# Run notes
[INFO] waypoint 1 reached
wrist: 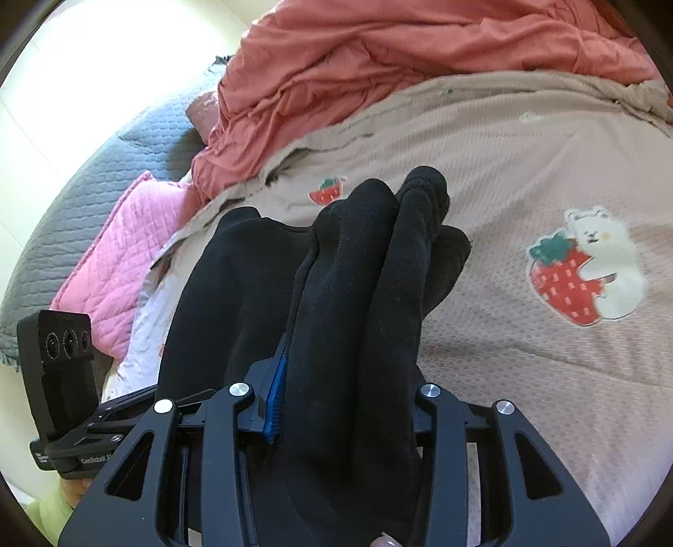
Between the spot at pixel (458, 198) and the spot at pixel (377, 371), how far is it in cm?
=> 18.5 cm
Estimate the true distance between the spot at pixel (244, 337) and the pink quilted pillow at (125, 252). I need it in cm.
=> 85.6 cm
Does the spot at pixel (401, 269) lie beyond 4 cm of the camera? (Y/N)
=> Y
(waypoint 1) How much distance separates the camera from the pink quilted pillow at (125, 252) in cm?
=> 66.6 cm
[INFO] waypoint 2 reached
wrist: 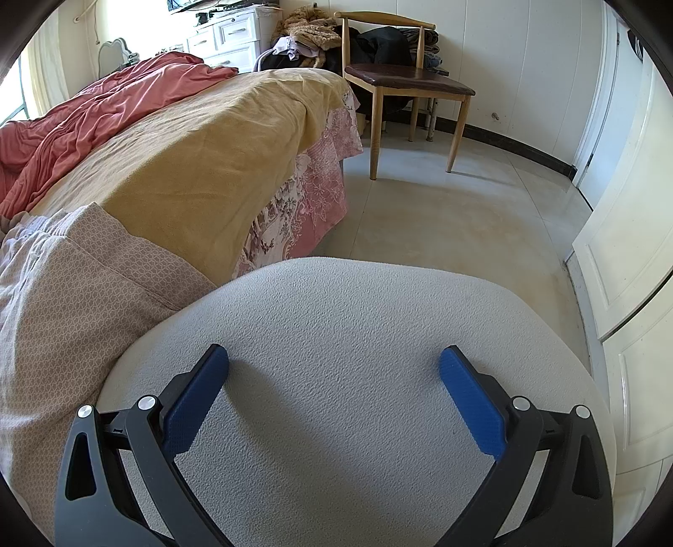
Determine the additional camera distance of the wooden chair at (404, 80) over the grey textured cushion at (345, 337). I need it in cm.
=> 51.1 cm
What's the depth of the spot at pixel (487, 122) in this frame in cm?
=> 147.3 cm
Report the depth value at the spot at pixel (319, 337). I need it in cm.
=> 12.4 cm
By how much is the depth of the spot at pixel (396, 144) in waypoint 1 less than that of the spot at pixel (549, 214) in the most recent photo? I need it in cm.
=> 78.4 cm
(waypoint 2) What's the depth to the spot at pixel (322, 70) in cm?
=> 46.4 cm
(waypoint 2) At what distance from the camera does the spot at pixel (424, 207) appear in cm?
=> 104.2 cm
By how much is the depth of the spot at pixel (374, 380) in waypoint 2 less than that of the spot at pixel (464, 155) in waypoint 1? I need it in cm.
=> 11.5 cm
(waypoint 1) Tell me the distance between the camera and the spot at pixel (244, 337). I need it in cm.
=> 13.3 cm
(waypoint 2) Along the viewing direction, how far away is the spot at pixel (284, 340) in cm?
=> 12.3 cm
